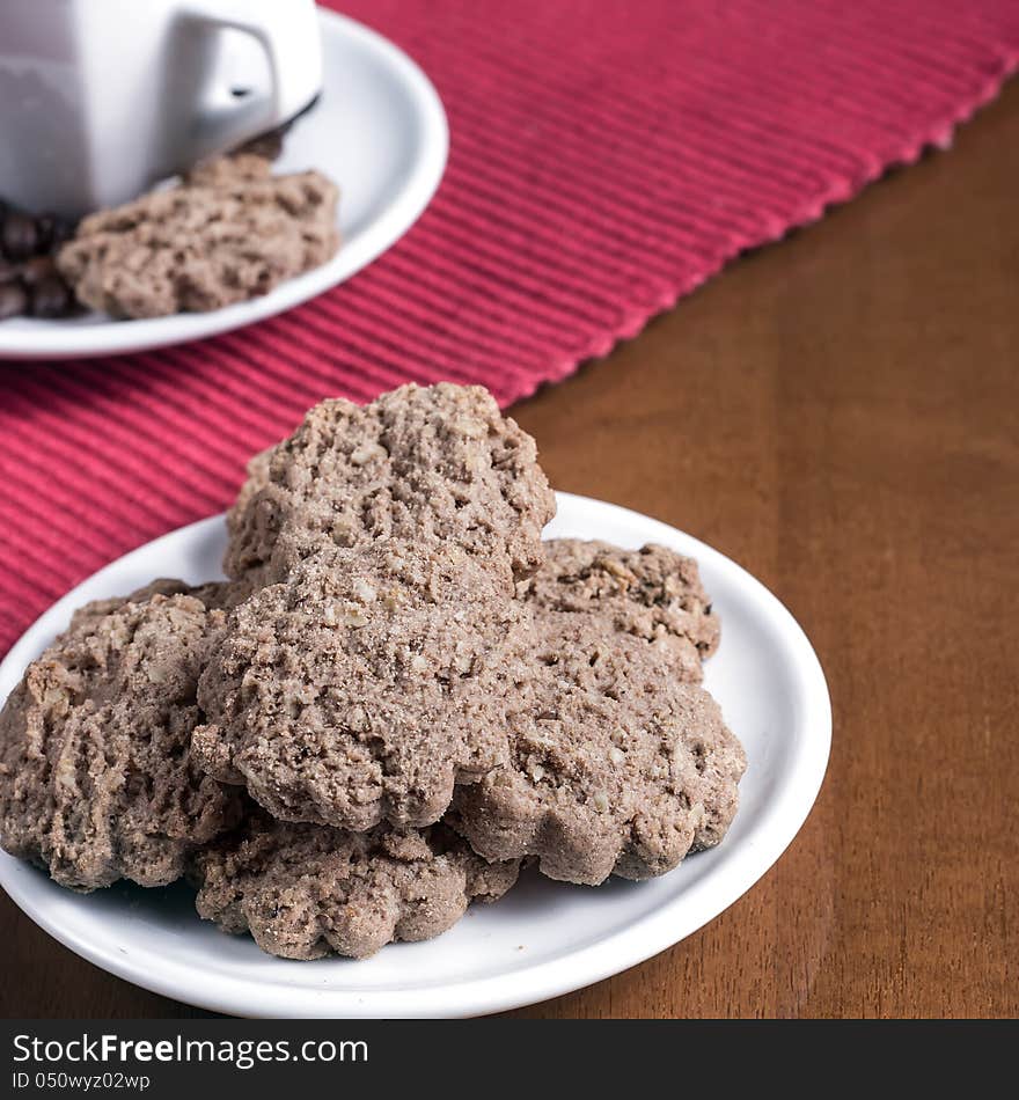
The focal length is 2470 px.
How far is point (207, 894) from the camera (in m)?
0.417
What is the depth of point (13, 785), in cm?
42.9
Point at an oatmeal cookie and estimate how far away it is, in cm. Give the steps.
Location: (364, 688)
Edge pixels: (199, 762), (526, 611)
Size in pixels = sqrt((526 - 199)**2 + (762 - 611)**2) = 360 px
Physical size ~ 6.0 cm
Depth = focal length * physical size / size in pixels = 2470 * 6.0 / 360 = 41.2 cm
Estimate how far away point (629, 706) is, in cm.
43.3
